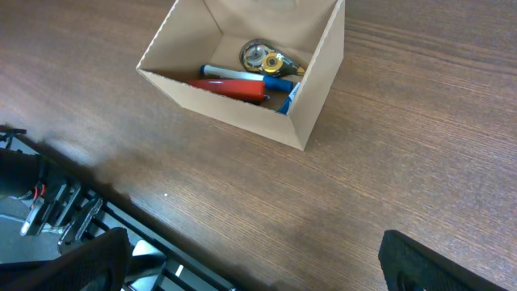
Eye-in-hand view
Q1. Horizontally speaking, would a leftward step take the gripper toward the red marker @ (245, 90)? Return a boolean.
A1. true

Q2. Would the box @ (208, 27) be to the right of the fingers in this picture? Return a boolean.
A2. false

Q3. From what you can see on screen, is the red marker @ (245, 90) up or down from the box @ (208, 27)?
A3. down

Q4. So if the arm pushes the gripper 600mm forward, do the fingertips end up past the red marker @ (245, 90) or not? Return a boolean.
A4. true

